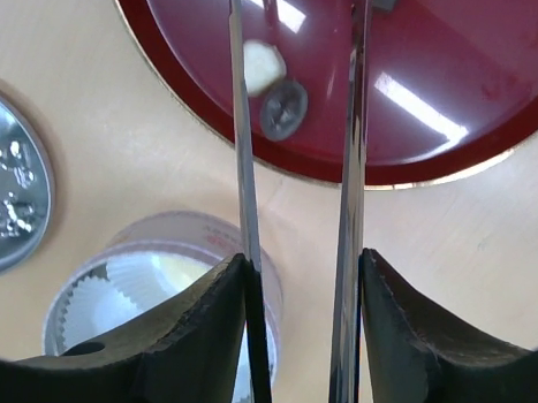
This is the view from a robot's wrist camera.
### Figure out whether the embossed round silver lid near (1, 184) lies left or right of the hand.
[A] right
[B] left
B

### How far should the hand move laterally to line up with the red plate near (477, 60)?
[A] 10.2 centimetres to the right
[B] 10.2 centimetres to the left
A

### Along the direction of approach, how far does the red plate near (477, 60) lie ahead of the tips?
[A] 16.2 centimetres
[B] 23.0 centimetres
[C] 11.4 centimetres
A

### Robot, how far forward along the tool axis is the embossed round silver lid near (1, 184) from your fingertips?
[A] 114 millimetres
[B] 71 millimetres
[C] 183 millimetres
A

